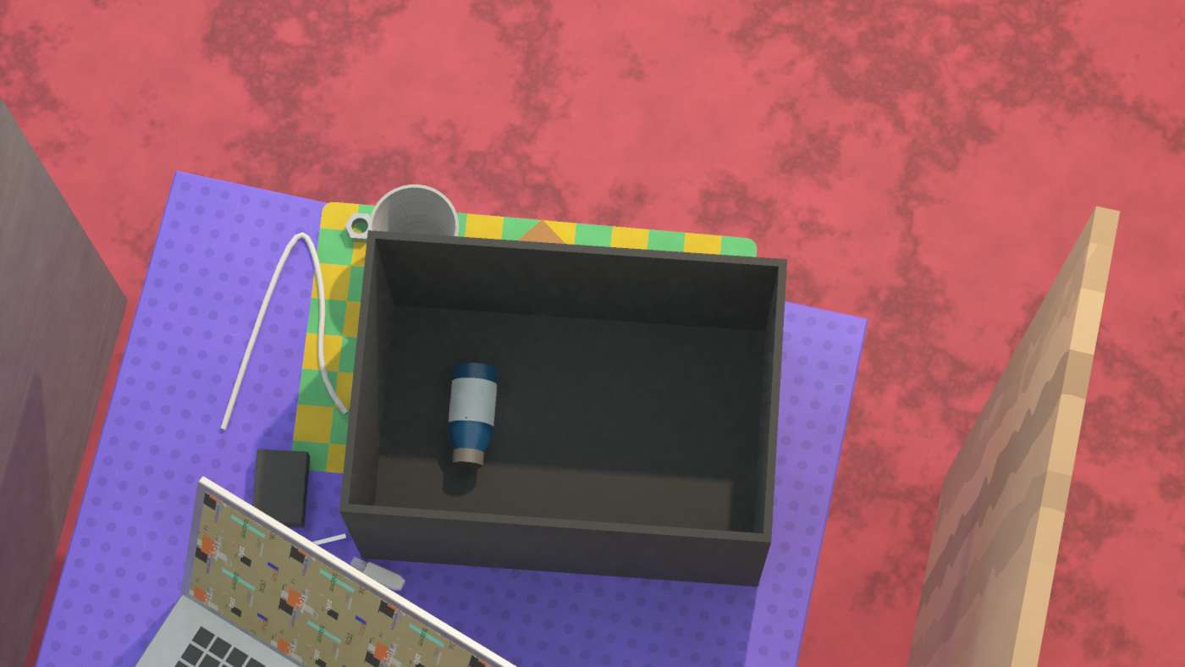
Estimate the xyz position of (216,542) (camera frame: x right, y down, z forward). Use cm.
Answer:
(-34.3, 19.1, 241.5)

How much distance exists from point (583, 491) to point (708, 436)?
0.132 m

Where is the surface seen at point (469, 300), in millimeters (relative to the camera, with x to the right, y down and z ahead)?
(-119, -32, 2567)

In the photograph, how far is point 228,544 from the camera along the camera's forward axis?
2407 mm

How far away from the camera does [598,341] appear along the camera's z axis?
259.1 centimetres

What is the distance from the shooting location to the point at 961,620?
2571mm

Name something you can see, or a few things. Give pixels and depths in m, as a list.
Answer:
- plug (379,574): 2.520 m

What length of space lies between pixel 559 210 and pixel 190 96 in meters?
0.487

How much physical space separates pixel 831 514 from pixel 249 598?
3.096 feet

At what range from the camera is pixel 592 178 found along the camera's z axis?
329.5 centimetres

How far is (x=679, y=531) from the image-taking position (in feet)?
7.608

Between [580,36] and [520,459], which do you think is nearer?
[520,459]

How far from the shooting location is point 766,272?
2406 millimetres

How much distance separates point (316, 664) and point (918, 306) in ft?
3.510

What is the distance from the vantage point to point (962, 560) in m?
2.701

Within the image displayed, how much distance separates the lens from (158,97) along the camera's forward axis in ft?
10.916

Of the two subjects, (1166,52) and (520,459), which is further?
(1166,52)

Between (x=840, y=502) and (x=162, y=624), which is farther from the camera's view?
(x=840, y=502)
